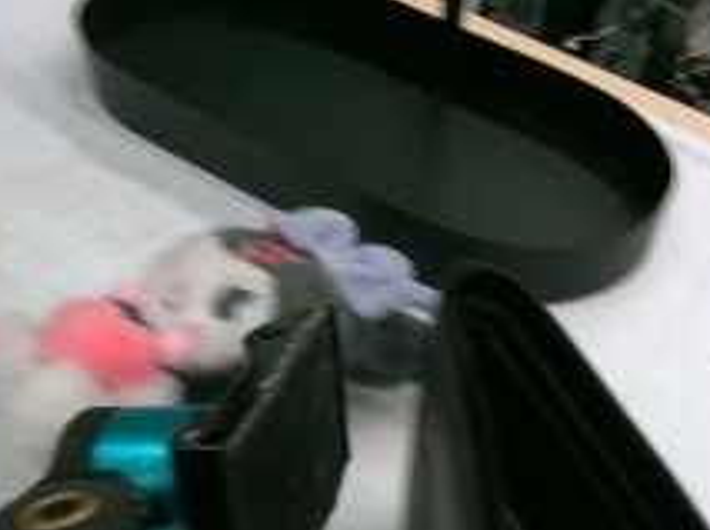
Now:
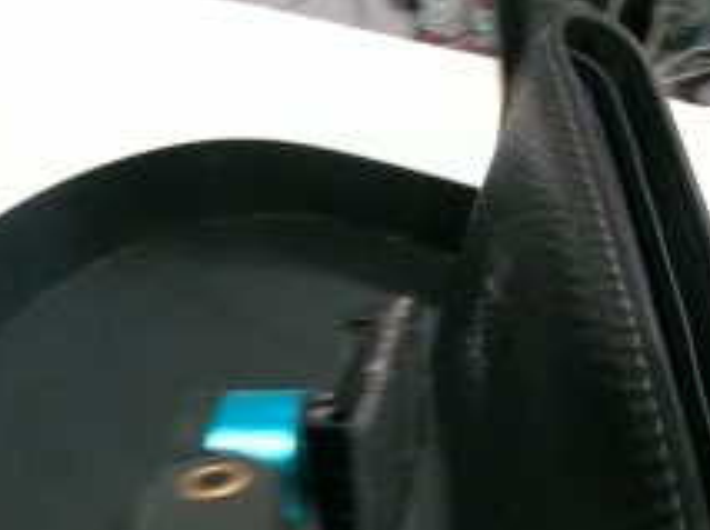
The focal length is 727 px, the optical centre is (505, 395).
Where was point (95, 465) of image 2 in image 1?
[205, 96]
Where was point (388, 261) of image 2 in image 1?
[371, 58]
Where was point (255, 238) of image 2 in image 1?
[296, 33]
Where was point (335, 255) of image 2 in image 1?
[341, 50]
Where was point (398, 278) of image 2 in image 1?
[375, 66]
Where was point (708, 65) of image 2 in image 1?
hidden
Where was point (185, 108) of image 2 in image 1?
out of view
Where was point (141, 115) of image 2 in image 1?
out of view
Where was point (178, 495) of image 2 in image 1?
on the gripper
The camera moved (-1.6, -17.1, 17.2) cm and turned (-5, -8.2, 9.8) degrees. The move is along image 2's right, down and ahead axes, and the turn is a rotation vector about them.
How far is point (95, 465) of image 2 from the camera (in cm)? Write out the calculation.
Match in image 1: (205, 96)
Lens distortion: small
Without the rotation = (205, 96) rotated by (5, 8.2, -9.8) degrees = (262, 84)
Disparity in y = 84 - 465 = -381 px
Pixels from centre = 84 - 395 = -311 px
Depth = (focal length * move down - pixels from centre * move ahead) / disparity = (727 * (-17.1) - (-311) * 17.2) / (-381) = (-12431.7 - (-5349.2)) / (-381) = -7082.5 / (-381) = 18.6 cm
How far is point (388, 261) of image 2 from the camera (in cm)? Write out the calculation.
Match in image 1: (371, 58)
Lens distortion: small
Without the rotation = (371, 58) rotated by (5, 8.2, -9.8) degrees = (411, 6)
Disparity in y = 6 - 261 = -255 px
Pixels from centre = 6 - 395 = -389 px
Depth = (focal length * move down - pixels from centre * move ahead) / disparity = (727 * (-17.1) - (-389) * 17.2) / (-255) = (-12431.7 - (-6690.8)) / (-255) = -5740.9 / (-255) = 22.5 cm
